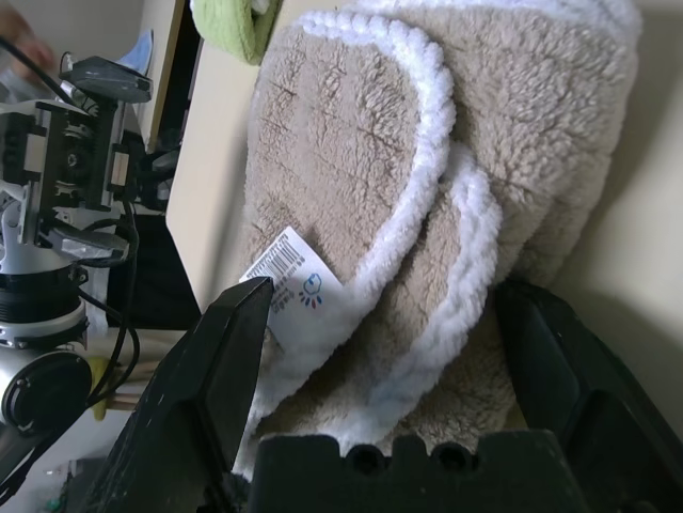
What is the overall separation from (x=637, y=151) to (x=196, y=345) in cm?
11.0

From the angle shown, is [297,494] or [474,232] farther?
[474,232]

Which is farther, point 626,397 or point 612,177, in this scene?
point 612,177

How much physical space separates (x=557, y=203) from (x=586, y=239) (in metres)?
0.014

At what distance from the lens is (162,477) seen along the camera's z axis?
0.067 meters

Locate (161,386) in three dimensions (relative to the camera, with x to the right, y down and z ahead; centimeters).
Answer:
(-3.1, 2.3, 7.7)

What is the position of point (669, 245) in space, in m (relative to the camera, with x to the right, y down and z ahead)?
(0.074, -0.003, 0.092)

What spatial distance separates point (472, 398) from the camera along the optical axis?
0.117 meters

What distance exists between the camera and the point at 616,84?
0.298ft

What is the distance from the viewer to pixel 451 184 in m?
0.107

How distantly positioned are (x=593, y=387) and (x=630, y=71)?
0.068m

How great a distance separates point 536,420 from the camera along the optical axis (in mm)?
91

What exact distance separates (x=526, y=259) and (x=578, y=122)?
0.037 metres

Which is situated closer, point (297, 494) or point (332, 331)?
point (297, 494)

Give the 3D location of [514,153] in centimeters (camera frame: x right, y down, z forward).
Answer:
(4.3, -2.5, 9.9)

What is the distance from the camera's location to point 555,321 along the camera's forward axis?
0.089 meters

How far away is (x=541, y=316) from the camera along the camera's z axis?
0.091 meters

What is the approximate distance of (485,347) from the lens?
11.9 centimetres

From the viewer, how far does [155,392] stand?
0.247 ft

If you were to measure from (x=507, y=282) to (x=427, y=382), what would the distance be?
3.5 cm
